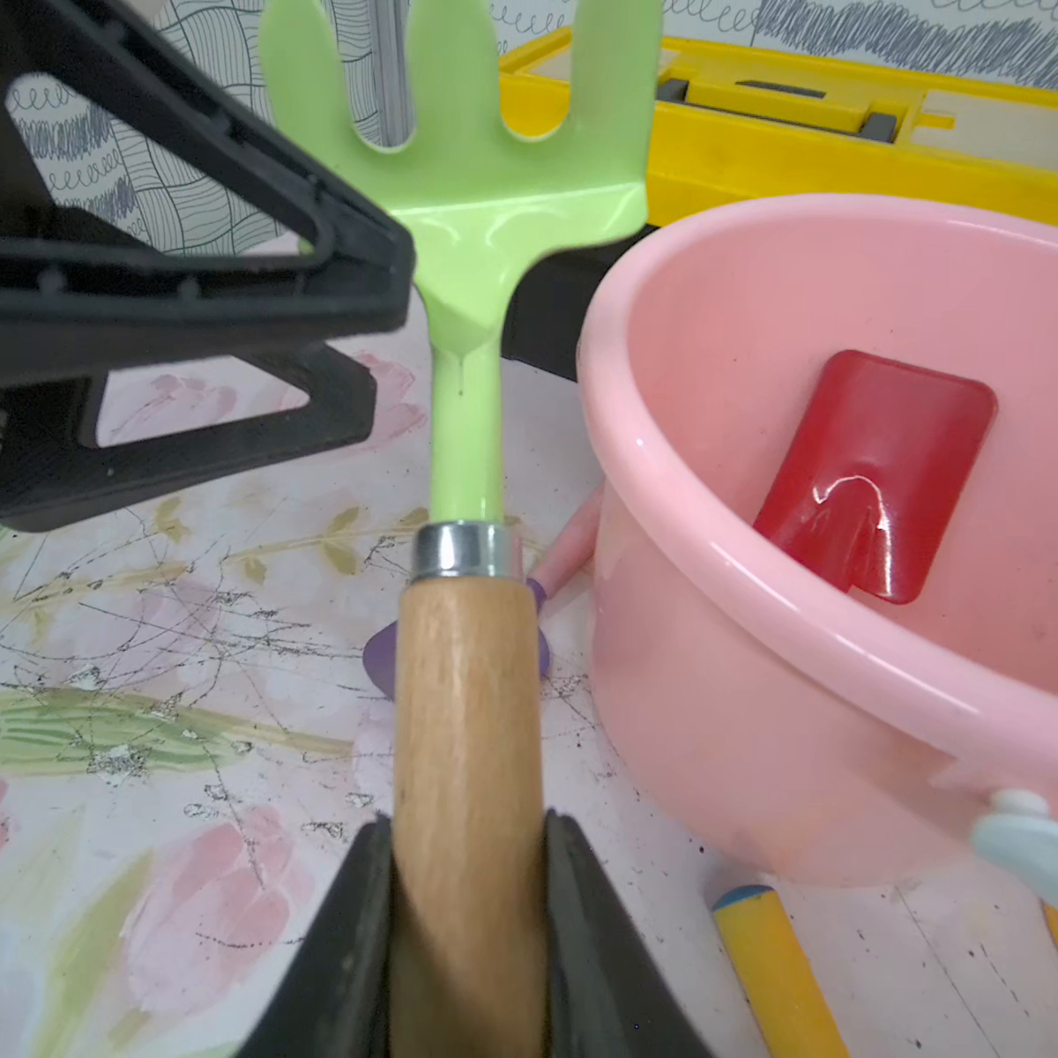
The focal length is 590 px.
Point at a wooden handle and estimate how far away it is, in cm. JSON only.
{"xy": [466, 960], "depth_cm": 6.5}
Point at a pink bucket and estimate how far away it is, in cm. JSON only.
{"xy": [726, 659], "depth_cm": 15.6}
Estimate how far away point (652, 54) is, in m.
0.101
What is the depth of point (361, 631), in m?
0.322
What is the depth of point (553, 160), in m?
0.116
